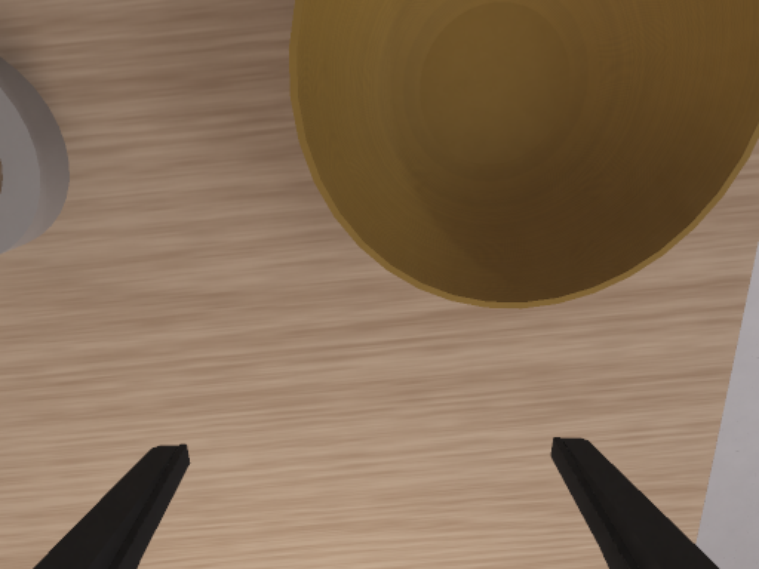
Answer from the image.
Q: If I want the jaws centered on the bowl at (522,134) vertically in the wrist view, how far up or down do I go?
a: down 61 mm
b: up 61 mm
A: b
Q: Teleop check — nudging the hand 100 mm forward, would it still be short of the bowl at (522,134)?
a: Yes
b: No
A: a
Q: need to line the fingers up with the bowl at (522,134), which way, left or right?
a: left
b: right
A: b
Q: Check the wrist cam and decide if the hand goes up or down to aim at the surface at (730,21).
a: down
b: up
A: b
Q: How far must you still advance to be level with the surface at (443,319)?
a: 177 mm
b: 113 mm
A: a
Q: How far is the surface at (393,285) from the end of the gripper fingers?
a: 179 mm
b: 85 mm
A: a
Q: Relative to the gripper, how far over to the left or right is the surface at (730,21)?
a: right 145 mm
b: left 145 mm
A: a
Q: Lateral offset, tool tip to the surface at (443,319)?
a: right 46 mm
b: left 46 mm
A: a
